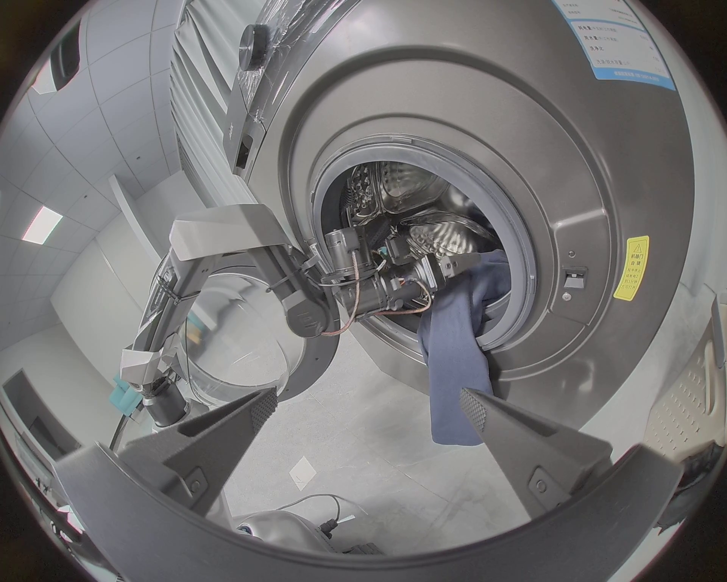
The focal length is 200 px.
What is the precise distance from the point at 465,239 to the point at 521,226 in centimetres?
37.6

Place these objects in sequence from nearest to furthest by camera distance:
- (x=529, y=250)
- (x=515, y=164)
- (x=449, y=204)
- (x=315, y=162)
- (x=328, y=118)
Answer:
(x=515, y=164), (x=529, y=250), (x=328, y=118), (x=315, y=162), (x=449, y=204)

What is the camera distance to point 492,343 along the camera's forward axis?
0.724ft

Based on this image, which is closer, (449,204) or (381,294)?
(381,294)

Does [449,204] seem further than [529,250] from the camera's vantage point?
Yes

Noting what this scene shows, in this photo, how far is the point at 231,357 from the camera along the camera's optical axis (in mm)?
398

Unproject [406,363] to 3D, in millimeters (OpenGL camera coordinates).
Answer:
(105, -178, -455)

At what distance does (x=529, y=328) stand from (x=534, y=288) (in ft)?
0.193

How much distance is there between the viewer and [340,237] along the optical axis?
0.233 m

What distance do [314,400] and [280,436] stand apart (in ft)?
0.695

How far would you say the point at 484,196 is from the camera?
125 mm

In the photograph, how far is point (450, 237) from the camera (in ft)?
1.614

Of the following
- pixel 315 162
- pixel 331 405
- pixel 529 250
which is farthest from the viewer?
pixel 331 405

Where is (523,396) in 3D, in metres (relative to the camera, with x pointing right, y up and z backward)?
(0.257, -0.171, -0.236)

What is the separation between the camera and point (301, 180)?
10.21 inches

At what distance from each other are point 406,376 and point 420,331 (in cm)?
26.4

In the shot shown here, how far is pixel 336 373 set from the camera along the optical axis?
81.4cm

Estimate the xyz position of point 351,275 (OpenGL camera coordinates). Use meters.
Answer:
(-0.015, 0.018, -0.242)

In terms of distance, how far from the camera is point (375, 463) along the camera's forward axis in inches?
17.46

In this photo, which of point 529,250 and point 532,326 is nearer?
point 529,250

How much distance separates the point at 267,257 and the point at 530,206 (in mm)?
262

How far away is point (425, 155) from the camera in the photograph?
5.21 inches

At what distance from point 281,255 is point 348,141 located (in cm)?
14.9
